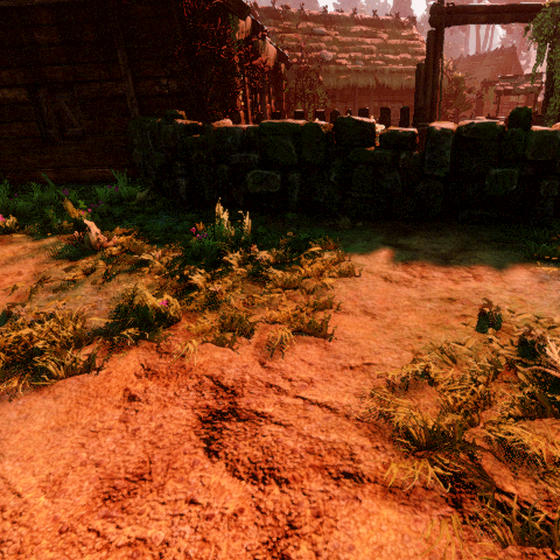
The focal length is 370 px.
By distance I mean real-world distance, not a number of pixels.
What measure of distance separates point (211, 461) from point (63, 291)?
2399mm

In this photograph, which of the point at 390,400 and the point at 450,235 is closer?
the point at 390,400

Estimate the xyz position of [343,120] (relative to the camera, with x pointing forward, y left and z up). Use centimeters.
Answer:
(406, -72, 175)

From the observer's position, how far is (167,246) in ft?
13.4

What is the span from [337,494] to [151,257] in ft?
9.56

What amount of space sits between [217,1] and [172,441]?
889 cm

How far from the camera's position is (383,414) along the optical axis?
169 cm

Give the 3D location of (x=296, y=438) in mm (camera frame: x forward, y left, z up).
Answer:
(1629, -82, -691)

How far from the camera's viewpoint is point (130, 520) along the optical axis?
1.38 meters

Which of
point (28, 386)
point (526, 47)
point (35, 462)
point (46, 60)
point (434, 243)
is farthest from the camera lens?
point (526, 47)

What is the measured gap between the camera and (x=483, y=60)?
1625 inches

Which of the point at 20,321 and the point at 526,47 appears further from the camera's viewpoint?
the point at 526,47

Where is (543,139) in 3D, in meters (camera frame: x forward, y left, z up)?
(3.37, -2.55, 1.36)

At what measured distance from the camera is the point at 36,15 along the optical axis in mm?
8488

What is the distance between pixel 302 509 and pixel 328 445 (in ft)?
0.98

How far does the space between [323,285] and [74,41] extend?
355 inches

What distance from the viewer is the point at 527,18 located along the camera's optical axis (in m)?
8.88

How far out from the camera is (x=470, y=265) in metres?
2.89

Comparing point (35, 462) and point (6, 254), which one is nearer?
point (35, 462)

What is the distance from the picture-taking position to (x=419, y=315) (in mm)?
2359

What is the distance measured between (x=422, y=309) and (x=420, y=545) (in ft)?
4.93

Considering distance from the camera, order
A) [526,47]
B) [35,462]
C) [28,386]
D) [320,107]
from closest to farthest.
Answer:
1. [35,462]
2. [28,386]
3. [320,107]
4. [526,47]

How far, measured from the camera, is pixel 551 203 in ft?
11.6
